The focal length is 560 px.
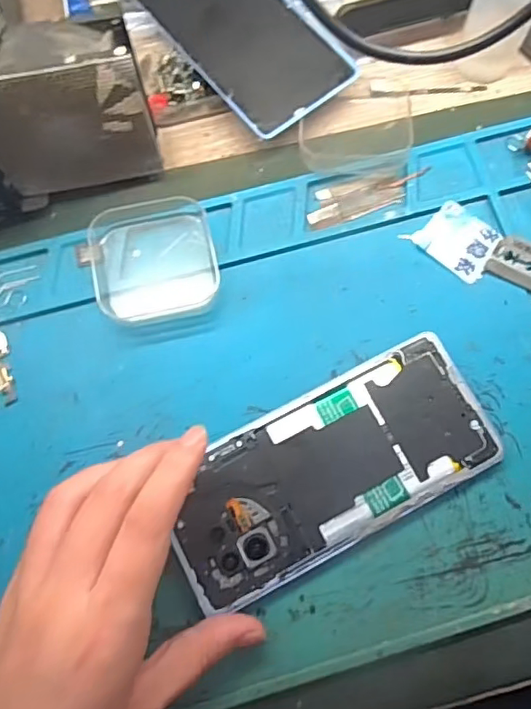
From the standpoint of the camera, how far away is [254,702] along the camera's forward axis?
0.826 feet

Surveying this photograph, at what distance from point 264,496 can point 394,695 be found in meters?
0.109

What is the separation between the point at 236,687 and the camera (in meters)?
0.251

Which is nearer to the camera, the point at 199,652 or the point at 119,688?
the point at 119,688

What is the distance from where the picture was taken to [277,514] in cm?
26.5

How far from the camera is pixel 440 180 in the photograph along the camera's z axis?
314 mm

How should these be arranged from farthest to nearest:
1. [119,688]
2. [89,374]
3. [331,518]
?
1. [89,374]
2. [331,518]
3. [119,688]

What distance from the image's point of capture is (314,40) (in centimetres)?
32.7

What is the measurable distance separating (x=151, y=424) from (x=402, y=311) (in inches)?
5.70

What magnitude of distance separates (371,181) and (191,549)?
22.0 centimetres

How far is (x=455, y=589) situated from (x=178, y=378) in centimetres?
17.2

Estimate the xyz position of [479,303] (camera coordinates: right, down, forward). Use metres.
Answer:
(0.116, -0.028, 0.297)

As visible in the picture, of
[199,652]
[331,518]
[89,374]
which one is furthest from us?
[89,374]

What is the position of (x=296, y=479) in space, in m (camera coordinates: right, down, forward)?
(0.015, 0.060, 0.269)

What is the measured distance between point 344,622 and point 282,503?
6.2 cm

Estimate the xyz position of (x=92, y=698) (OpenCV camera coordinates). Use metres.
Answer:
(-0.060, 0.119, 0.195)

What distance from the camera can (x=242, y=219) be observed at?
0.312m

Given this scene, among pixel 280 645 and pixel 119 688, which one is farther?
pixel 280 645

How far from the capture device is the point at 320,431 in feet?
0.897

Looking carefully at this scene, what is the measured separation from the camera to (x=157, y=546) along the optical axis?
21.7cm

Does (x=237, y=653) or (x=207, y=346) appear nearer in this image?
(x=237, y=653)

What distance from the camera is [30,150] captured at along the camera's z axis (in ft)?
0.933

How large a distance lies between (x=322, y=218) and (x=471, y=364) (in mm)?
115
